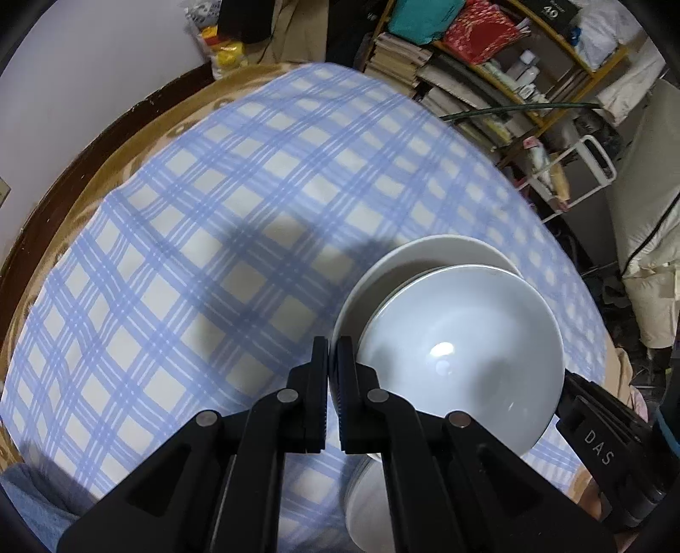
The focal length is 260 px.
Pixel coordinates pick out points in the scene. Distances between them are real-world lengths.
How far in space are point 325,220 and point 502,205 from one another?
0.280 metres

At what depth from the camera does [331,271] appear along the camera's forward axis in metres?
0.225

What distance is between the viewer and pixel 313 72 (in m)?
0.335

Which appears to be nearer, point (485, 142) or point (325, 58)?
point (325, 58)

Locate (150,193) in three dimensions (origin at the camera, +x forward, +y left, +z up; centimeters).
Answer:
(21.1, 19.1, 8.6)

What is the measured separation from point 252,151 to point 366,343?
23.3 centimetres

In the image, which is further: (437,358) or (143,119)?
(143,119)

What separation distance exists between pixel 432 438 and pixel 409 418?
0.035 feet

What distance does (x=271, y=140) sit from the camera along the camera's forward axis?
256 millimetres

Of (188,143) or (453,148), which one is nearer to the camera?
(188,143)

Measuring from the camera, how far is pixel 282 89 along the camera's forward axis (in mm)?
303

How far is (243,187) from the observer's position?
0.756ft

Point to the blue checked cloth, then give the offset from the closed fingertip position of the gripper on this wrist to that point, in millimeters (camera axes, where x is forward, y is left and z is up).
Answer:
(213, 238), offset (79, 107, 68)

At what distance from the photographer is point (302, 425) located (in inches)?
2.72

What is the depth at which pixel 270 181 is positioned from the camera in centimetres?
23.8

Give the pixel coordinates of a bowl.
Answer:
(463, 353)

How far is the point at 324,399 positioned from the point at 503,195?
0.411 m

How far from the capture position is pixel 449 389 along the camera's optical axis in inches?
5.40

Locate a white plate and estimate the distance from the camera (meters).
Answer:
(442,251), 0.138 meters

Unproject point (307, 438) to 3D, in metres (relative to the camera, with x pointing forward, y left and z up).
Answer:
(0.063, 0.008, -0.045)
